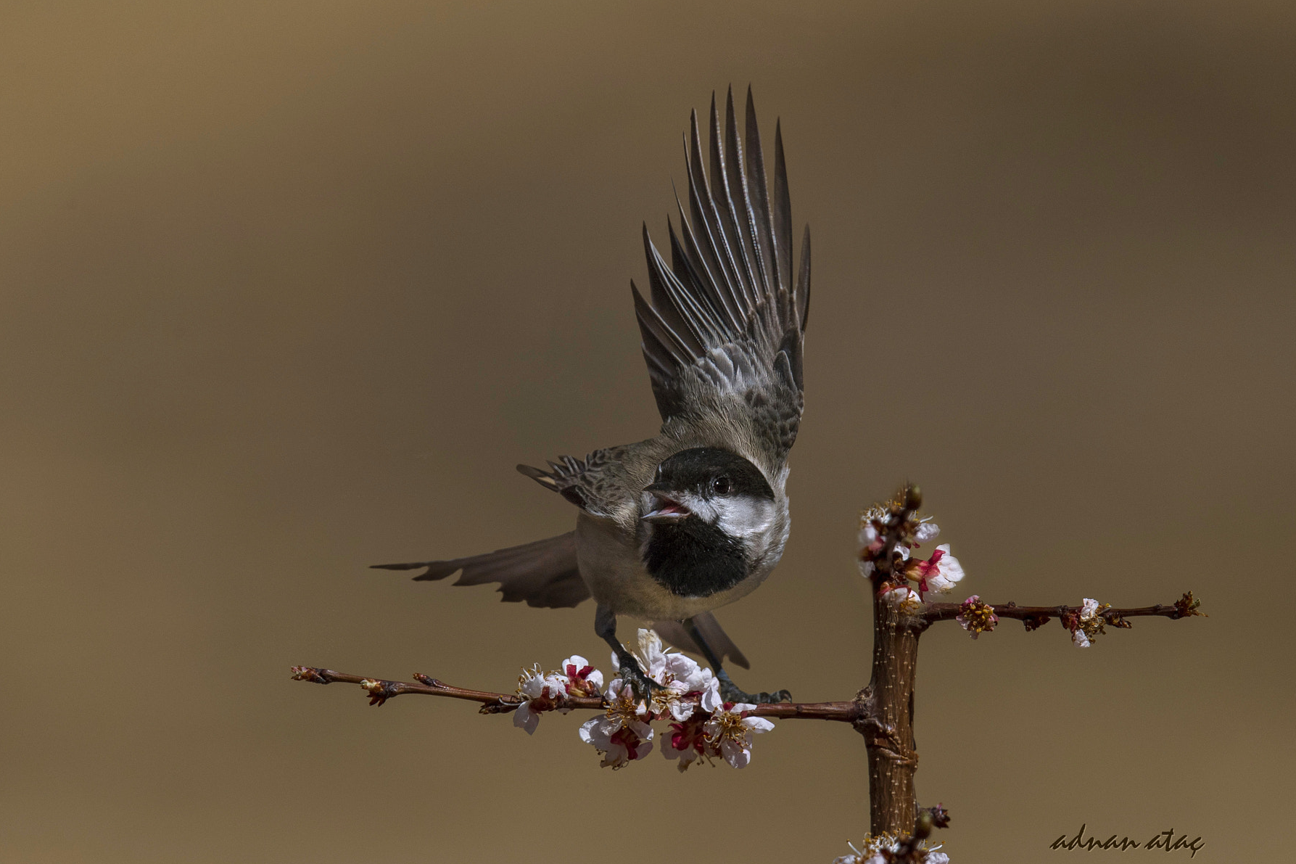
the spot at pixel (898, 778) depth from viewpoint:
175 mm
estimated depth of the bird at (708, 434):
260 mm
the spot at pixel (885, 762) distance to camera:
175 mm
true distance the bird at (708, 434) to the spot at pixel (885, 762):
95 mm
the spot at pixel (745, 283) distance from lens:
282 mm
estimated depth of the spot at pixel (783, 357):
279 mm
